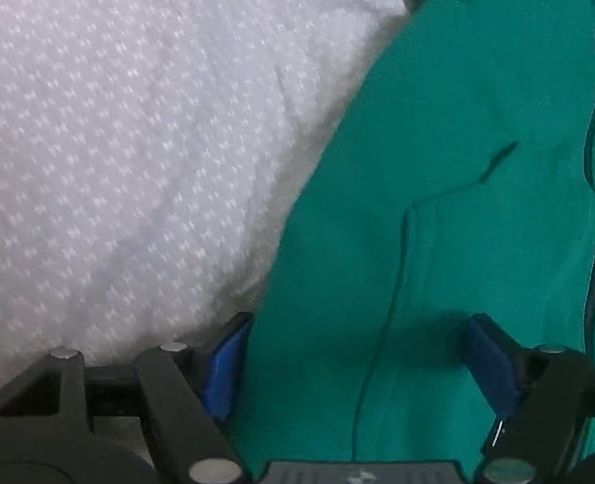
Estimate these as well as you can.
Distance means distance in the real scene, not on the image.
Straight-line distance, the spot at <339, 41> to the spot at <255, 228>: 4 inches.
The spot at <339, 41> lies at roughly 8 inches from the camera.
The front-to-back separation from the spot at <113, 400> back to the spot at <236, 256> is 3 inches.
